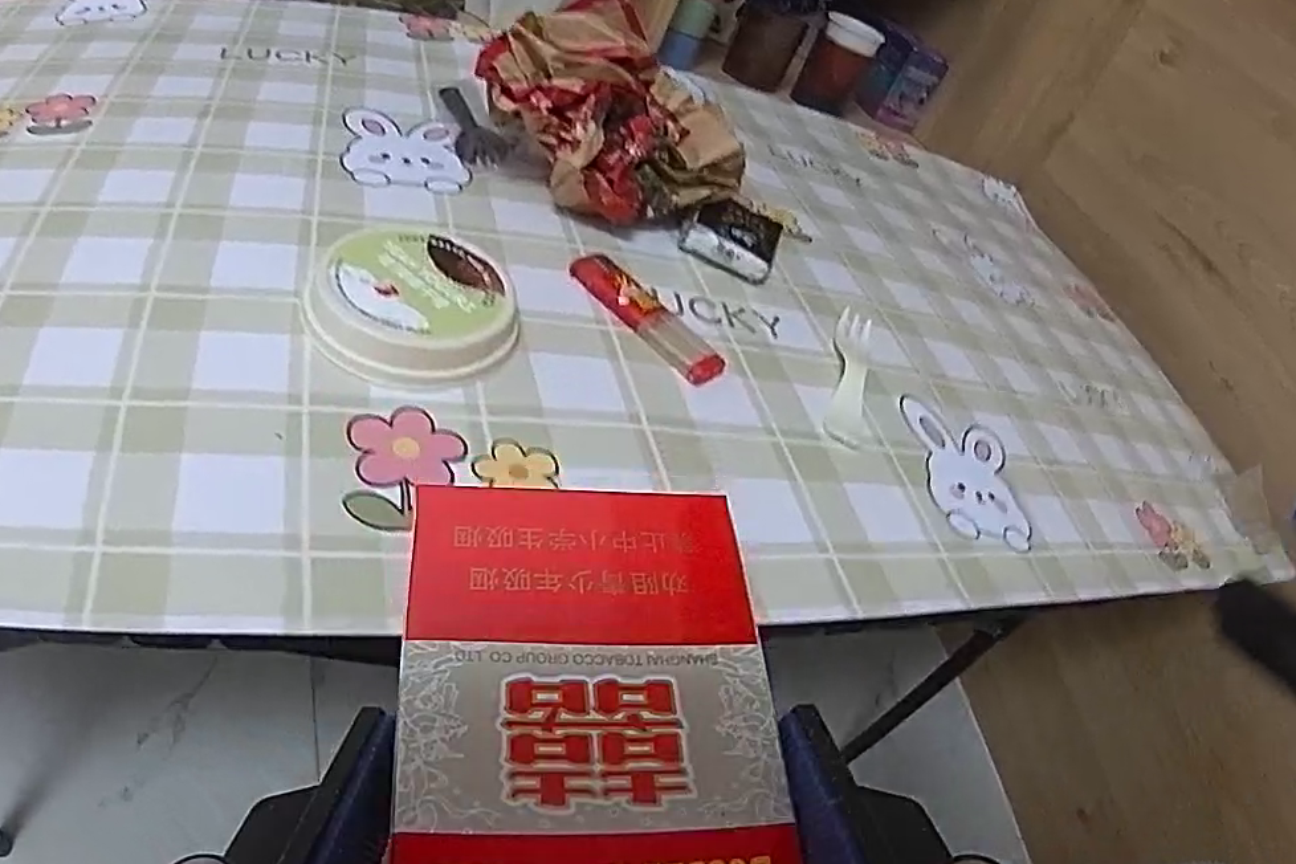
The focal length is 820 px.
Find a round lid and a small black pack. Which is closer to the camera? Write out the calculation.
Round lid: at (411, 300), depth ≈ 30.3 cm
Small black pack: at (732, 243), depth ≈ 41.7 cm
Depths: 30.3 < 41.7
Closer: round lid
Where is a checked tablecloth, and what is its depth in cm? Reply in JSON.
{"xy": [60, 373], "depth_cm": 24.8}
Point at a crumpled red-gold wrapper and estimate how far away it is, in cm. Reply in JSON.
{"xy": [616, 121], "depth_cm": 38.5}
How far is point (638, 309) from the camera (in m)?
0.365
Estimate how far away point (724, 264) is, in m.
0.426
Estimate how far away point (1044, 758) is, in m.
0.843
